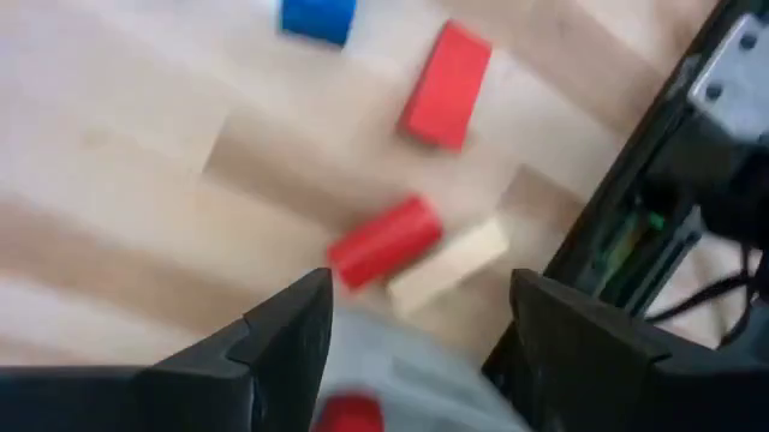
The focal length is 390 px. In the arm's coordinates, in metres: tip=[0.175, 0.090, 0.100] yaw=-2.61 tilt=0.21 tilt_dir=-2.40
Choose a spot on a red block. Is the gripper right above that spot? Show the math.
Red block: at (385, 241)
Going straight down, the gripper lands at: (368, 186)
Gap right in the image: about 0.005 m
Gap up in the image: about -0.025 m
Image right, in the arm's axes = (cos(yaw), sin(yaw)) = (cos(-2.61), sin(-2.61)) = (-0.862, -0.507)
Image up, in the arm's axes = (-sin(yaw), cos(yaw)) = (0.507, -0.862)
Move = gap right * image right + gap up * image up = 0.005 * (-0.862, -0.507) + (-0.025) * (0.507, -0.862) = (-0.017, 0.019) m
Target = tip + move = (0.175, 0.090) + (-0.017, 0.019) = (0.158, 0.109) m
Length of the move = sqrt((-0.017)^2 + 0.019^2) = 0.025 m
Lined up (within 0.02 m)? 0.025 >= 0.02, so no
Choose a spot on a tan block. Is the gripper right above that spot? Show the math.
Tan block: at (447, 267)
Going straight down, the gripper lands at: (368, 186)
Gap right in the image: about 0.046 m
Gap up in the image: about -0.049 m
Image right, in the arm's axes = (cos(yaw), sin(yaw)) = (cos(-2.61), sin(-2.61)) = (-0.862, -0.507)
Image up, in the arm's axes = (-sin(yaw), cos(yaw)) = (0.507, -0.862)
Move = gap right * image right + gap up * image up = 0.046 * (-0.862, -0.507) + (-0.049) * (0.507, -0.862) = (-0.064, 0.019) m
Target = tip + move = (0.175, 0.090) + (-0.064, 0.019) = (0.111, 0.109) m
Length of the move = sqrt((-0.064)^2 + 0.019^2) = 0.067 m
Lined up (within 0.02 m)? 0.067 >= 0.02, so no
